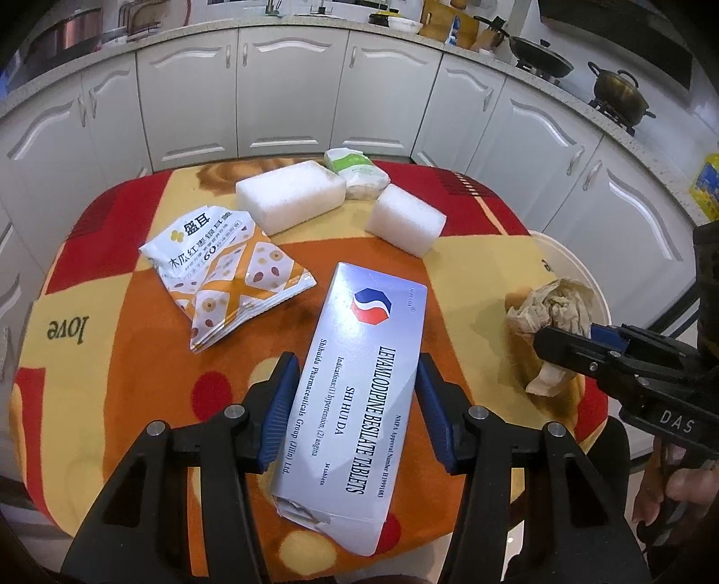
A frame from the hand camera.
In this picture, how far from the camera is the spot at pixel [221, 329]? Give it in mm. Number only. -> 151
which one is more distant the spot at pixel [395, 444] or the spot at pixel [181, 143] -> spot at pixel [181, 143]
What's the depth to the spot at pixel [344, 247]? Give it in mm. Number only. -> 230
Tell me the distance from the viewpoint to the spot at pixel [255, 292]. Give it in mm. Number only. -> 160
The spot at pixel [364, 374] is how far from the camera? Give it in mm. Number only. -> 107
